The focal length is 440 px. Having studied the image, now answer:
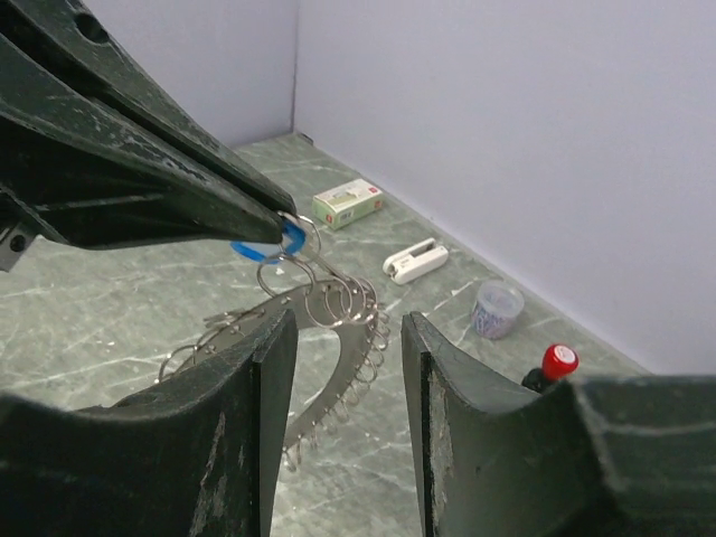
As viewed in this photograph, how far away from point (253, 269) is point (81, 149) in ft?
1.588

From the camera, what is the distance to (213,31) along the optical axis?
2.339 ft

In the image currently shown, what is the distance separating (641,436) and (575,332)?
2.126 feet

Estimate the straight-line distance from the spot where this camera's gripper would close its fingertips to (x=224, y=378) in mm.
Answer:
68

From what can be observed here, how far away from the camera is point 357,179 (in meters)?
0.761

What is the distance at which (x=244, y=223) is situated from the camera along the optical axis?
15.3 cm

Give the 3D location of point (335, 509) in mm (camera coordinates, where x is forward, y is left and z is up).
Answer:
(400, 29, -224)

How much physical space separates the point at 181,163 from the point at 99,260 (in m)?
0.532

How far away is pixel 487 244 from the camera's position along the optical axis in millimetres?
721

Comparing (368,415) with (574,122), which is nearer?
(368,415)

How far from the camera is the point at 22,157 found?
13.3cm

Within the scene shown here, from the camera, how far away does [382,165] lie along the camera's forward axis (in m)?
0.816

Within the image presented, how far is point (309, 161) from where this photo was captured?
0.850 m

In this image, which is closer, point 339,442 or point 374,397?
point 339,442

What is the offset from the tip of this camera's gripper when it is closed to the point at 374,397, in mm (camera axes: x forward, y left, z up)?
(342, -12, -131)

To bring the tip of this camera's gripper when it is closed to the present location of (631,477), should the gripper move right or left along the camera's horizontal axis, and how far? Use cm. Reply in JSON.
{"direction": "right", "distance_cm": 2.5}

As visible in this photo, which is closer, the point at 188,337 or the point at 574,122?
the point at 188,337

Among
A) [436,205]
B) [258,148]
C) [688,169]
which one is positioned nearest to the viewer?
[688,169]

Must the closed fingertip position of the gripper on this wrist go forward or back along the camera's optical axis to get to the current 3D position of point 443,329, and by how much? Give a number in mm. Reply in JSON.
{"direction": "back", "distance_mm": 30}

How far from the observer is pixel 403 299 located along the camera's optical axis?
613 millimetres

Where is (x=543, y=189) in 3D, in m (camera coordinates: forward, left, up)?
(0.615, -0.248, 0.106)

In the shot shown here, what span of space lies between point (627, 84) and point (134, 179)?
21.20 inches

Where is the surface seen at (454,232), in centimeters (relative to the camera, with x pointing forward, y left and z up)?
(75.6, -15.2, 5.7)

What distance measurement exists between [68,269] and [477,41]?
2.024 feet

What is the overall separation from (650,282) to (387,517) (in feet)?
1.429

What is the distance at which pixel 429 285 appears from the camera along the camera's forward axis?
25.28 inches

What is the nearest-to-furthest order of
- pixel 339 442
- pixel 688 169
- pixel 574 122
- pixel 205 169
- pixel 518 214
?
pixel 205 169 → pixel 339 442 → pixel 688 169 → pixel 574 122 → pixel 518 214
